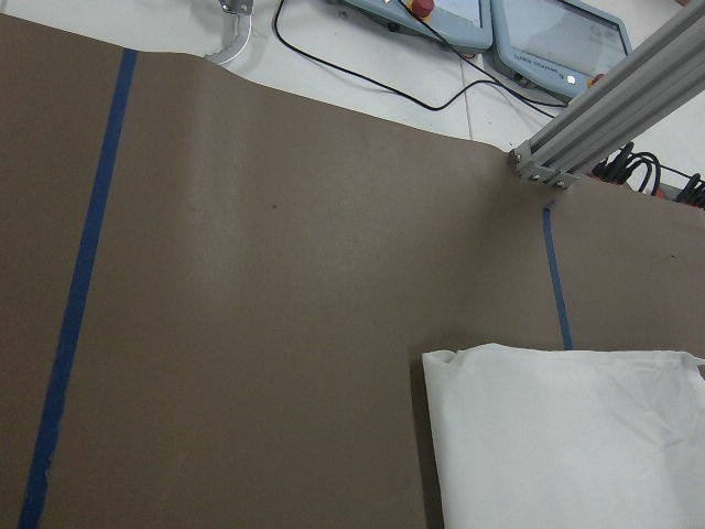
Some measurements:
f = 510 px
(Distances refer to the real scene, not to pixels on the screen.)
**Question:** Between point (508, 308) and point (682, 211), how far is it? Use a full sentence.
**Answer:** The distance of point (682, 211) from point (508, 308) is about 333 millimetres.

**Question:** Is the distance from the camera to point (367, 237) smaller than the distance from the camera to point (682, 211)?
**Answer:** Yes.

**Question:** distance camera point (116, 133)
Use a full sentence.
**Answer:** The picture puts point (116, 133) at a depth of 367 millimetres.

